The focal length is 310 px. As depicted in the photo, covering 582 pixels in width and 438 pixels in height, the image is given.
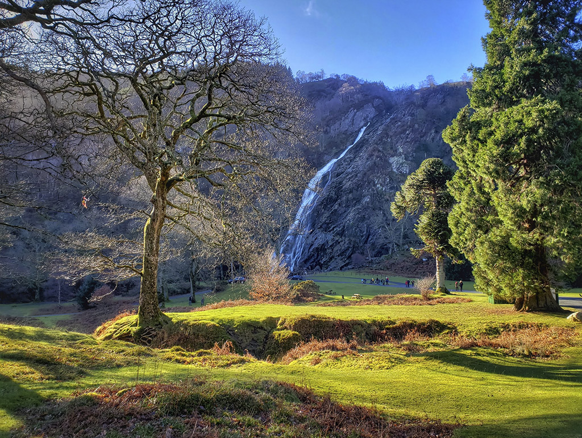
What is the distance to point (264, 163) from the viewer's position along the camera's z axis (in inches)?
371

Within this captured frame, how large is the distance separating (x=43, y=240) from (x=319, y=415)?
130ft

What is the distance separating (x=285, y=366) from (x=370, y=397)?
3.02 m

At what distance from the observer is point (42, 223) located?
3222cm

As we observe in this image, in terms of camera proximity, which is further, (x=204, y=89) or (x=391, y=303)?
(x=391, y=303)

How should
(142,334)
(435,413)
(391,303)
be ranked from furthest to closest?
(391,303) > (142,334) > (435,413)

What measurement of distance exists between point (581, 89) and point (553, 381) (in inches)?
476

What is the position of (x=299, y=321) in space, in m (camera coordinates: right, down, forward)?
(0.33, 3.80, 11.67)

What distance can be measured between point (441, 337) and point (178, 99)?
11526mm

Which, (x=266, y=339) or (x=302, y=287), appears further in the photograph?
(x=302, y=287)

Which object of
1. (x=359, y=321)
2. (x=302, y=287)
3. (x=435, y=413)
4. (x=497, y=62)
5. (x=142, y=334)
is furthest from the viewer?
(x=302, y=287)

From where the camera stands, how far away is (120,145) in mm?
7449

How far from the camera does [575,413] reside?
5.24m

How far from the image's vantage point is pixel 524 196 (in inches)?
476

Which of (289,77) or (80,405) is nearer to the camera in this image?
(80,405)

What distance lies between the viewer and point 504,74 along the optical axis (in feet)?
45.4

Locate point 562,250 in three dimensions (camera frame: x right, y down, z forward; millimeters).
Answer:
(10072, 1168, 11656)

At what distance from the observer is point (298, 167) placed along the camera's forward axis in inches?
421

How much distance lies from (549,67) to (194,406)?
17353 mm

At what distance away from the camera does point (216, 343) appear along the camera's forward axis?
32.1 feet

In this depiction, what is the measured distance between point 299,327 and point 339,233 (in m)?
48.9

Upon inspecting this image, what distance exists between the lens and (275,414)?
4.67 metres

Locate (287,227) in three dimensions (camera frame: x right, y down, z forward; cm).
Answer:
(-46, 102, 3897)
